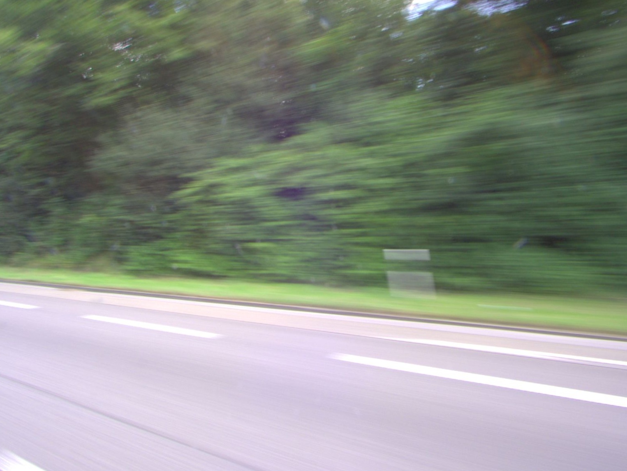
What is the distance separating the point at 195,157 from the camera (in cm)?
1549

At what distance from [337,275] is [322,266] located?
0.51 meters

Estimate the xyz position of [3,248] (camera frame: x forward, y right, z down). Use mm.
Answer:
(22490, -17755, 705)

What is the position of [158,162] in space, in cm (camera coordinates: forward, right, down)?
(1630, -632, -287)

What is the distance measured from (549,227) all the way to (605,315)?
99.0 inches

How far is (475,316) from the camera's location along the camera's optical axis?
7615 mm

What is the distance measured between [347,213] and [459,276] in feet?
11.4

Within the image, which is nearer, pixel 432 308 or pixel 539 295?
pixel 432 308

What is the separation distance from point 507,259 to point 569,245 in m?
1.35

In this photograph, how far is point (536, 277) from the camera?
364 inches

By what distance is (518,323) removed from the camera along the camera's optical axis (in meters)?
7.18

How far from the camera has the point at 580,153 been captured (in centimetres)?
914

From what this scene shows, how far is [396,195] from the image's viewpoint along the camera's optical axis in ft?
37.6

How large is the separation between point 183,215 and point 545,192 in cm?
1198

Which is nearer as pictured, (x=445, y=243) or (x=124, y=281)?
(x=445, y=243)

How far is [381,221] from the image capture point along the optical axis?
36.6 feet

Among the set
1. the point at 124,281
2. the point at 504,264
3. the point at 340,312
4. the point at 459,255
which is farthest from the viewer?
the point at 124,281

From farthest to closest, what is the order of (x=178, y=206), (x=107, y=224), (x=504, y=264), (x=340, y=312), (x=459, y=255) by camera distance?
1. (x=107, y=224)
2. (x=178, y=206)
3. (x=459, y=255)
4. (x=504, y=264)
5. (x=340, y=312)

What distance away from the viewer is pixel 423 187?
11.0m

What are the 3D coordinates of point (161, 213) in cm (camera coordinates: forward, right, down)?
(1608, -612, -83)

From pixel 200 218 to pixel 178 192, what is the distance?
2.26 m

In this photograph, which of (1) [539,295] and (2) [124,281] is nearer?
(1) [539,295]

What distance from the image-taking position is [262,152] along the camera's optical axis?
15.3 meters
